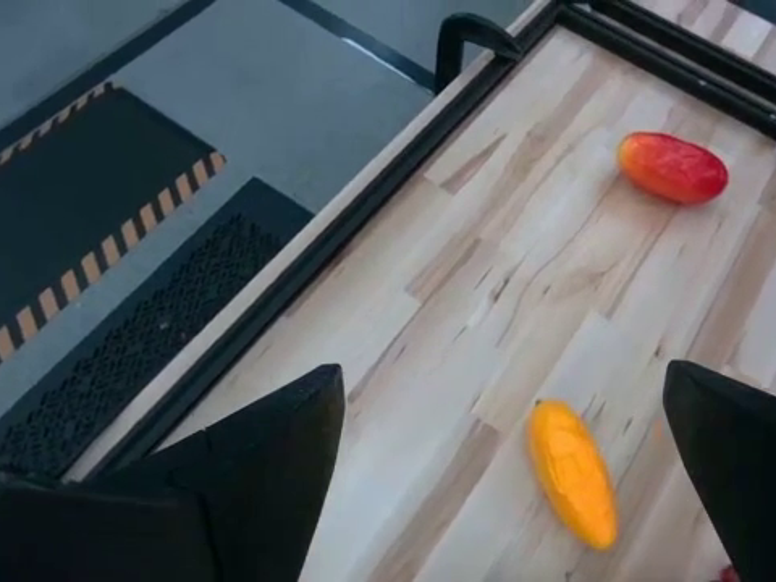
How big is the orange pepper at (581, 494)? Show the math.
True span ~ 11.8 cm
Opposite edges: (538, 402), (607, 548)
Span in the image = sqrt((607 - 538)**2 + (548 - 402)**2) = 161 px
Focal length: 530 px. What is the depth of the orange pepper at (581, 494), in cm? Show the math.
Distance from the camera = focal length * true span / span in the image = 530 * 11.8 / 161 = 38.8 cm
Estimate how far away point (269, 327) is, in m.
0.475
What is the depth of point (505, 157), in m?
0.577
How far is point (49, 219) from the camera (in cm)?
146.3
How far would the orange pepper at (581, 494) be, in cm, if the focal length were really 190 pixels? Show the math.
Distance from the camera = focal length * true span / span in the image = 190 * 11.8 / 161 = 13.9 cm
